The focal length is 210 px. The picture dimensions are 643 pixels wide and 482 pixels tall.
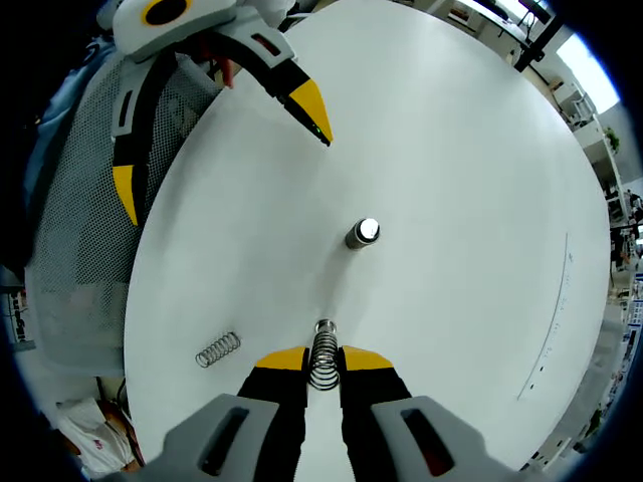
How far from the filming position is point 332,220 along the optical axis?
175mm

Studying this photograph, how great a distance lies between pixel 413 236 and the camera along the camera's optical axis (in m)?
0.175

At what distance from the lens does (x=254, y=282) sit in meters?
0.171

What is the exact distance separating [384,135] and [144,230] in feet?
0.908

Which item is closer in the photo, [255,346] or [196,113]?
[255,346]

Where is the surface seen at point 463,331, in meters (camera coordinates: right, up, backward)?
(0.139, -0.084, -0.169)

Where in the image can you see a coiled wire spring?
(322, 365)

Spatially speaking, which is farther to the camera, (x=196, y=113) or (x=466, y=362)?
(x=196, y=113)

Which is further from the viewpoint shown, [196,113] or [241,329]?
[196,113]

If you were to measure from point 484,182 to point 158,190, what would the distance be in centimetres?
38.9

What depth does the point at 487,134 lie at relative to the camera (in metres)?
0.186

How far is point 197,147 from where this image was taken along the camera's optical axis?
0.179 m

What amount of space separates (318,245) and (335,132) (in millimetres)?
111

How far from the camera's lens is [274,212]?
17.5 cm

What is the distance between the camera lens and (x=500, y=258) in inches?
6.87

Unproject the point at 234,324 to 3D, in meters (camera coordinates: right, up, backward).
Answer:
(-0.081, -0.068, -0.168)

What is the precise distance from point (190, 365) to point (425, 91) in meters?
0.415

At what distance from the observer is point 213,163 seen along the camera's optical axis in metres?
0.178
